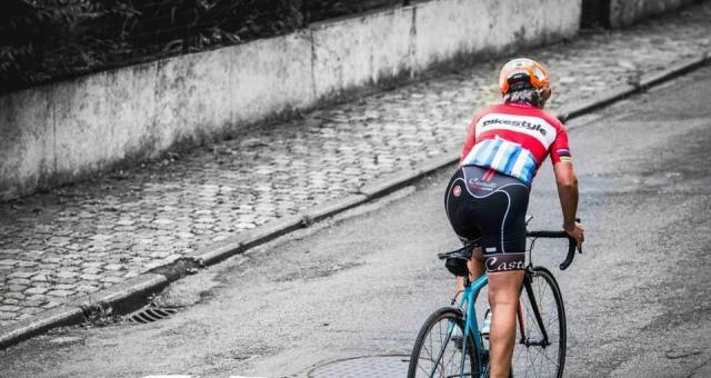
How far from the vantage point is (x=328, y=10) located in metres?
32.3

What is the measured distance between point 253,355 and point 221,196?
816 centimetres

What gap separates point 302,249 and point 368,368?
6.08 metres

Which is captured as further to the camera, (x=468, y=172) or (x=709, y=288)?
(x=709, y=288)

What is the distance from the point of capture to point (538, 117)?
40.3 ft

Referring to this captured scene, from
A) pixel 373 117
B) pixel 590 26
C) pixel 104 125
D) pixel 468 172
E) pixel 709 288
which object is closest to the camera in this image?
pixel 468 172

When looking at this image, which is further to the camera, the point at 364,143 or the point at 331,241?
the point at 364,143

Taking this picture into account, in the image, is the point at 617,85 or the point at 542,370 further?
the point at 617,85

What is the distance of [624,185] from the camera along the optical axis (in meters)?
23.2

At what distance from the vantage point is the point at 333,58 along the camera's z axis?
3092 centimetres

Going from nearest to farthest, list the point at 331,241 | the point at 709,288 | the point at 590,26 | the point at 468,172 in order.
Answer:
the point at 468,172 → the point at 709,288 → the point at 331,241 → the point at 590,26

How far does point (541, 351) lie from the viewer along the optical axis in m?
13.8

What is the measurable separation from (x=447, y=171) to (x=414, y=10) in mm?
8345

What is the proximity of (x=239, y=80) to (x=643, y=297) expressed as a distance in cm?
1229

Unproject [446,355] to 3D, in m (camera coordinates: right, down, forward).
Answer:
(0.44, 0.80, 11.80)

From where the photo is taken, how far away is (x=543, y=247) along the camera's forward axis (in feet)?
63.9

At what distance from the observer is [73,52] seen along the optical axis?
24.7 m

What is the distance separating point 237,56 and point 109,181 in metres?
3.82

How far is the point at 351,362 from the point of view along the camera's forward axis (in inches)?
581

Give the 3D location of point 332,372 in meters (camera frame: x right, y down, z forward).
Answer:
(-0.13, 1.09, 14.45)

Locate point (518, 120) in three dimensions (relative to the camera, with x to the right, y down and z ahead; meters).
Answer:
(0.82, -0.34, 12.26)

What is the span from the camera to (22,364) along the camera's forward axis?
15.8 metres

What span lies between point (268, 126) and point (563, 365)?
15551mm
